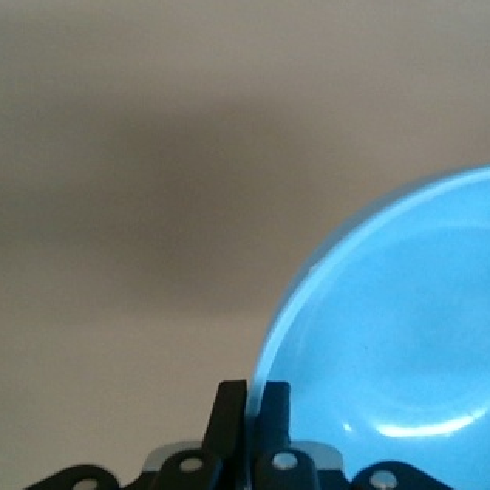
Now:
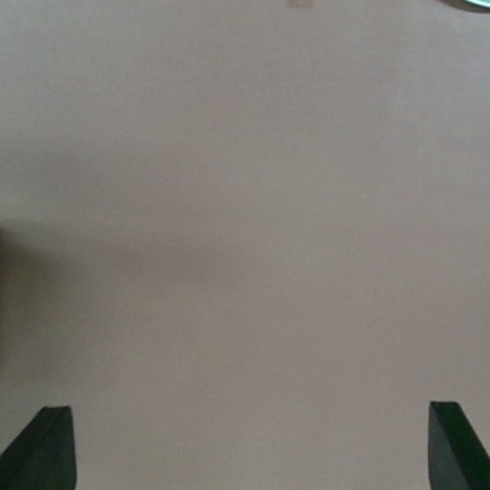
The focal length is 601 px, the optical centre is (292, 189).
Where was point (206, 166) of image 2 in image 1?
[141, 225]
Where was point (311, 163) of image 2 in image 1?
[300, 199]
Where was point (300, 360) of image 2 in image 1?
hidden
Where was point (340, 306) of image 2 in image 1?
hidden
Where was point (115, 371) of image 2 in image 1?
out of view
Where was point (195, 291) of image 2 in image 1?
[155, 390]
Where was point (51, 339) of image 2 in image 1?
out of view
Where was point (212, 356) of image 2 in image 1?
hidden
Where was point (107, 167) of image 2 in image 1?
out of view
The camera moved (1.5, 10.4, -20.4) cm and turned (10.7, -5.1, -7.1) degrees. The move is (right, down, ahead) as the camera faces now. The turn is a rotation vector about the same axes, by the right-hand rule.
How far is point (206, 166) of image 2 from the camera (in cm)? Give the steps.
Match in image 1: (141, 225)
Lens distortion: small
Without the rotation = (141, 225) rotated by (-10.7, 5.1, 7.1) degrees = (183, 322)
Parallax in y = 322 - 166 = 156 px
Pixels from centre = 322 - 189 = 133 px
Depth = (focal length * move down - pixels from centre * move ahead) / parallax = (601 * 10.4 - 133 * (-20.4)) / 156 = (6250.4 - (-2713.2)) / 156 = 8963.6 / 156 = 57.5 cm
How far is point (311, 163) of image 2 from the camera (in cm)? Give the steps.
Match in image 1: (300, 199)
Lens distortion: small
Without the rotation = (300, 199) rotated by (-10.7, 5.1, 7.1) degrees = (346, 317)
Parallax in y = 317 - 163 = 154 px
Pixels from centre = 317 - 189 = 128 px
Depth = (focal length * move down - pixels from centre * move ahead) / parallax = (601 * 10.4 - 128 * (-20.4)) / 154 = (6250.4 - (-2611.2)) / 154 = 8861.6 / 154 = 57.5 cm
